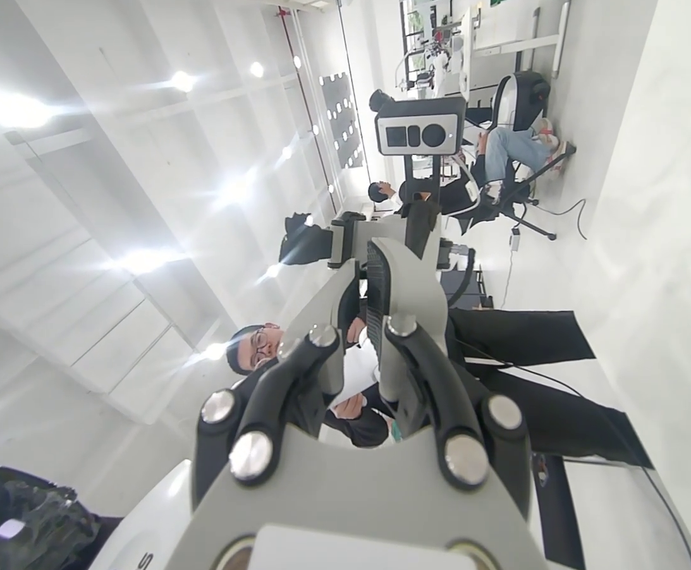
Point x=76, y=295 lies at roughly 249 centimeters from the camera.
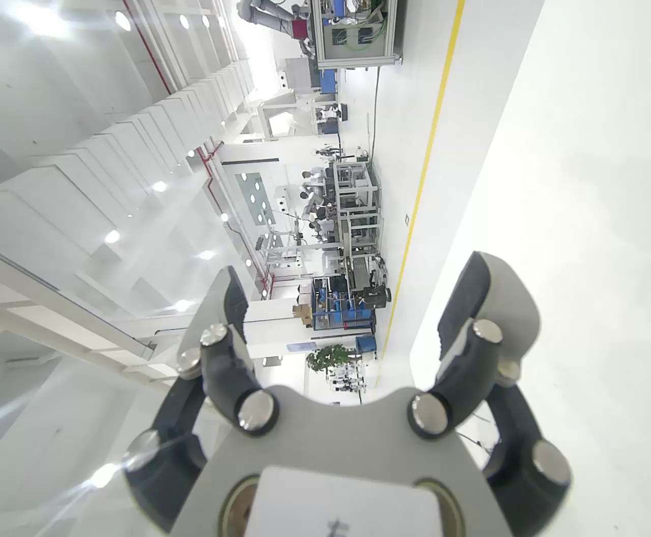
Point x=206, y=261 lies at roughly 602 centimeters from the camera.
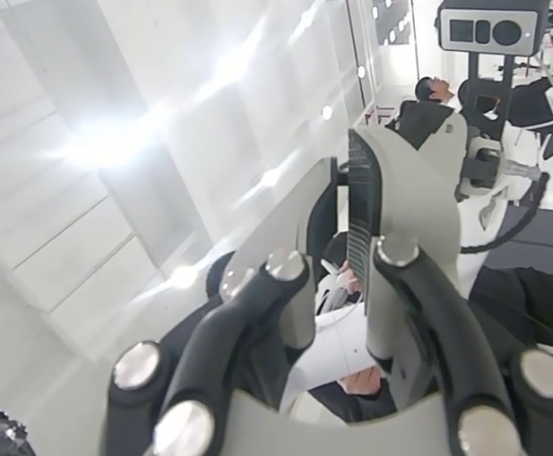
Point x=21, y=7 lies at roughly 262 centimeters from the camera.
